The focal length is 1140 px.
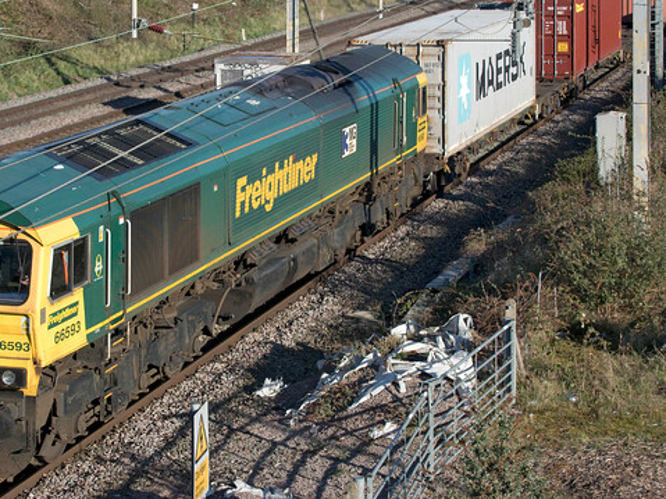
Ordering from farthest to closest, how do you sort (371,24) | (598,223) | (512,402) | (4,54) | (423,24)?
(371,24), (4,54), (423,24), (598,223), (512,402)

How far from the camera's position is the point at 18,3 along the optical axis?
41787mm

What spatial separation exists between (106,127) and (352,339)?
173 inches

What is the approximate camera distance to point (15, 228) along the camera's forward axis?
34.2 ft

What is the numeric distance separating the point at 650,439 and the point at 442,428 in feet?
6.89

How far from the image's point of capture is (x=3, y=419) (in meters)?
10.3

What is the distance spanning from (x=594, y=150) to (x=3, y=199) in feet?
45.3

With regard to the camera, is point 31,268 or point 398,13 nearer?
point 31,268

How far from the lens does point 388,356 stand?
13.2m

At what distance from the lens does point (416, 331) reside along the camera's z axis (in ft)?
47.0

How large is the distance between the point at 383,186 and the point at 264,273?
203 inches

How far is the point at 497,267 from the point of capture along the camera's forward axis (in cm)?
1714

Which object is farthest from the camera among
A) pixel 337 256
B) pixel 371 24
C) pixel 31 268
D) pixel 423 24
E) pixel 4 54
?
pixel 371 24

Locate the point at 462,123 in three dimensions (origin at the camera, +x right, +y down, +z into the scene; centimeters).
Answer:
(262, -257, 2321)

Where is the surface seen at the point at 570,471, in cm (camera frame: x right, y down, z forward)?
(223, 209, 1085)

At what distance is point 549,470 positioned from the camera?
1074 centimetres

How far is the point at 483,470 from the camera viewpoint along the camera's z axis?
8518mm

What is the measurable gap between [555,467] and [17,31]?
112 ft

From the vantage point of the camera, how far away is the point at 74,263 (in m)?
11.0

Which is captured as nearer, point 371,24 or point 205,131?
point 205,131

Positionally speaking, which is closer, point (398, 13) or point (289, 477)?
point (289, 477)

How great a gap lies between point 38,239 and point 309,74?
8.26 meters

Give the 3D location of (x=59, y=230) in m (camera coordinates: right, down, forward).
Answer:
(-2.57, -0.18, 10.69)
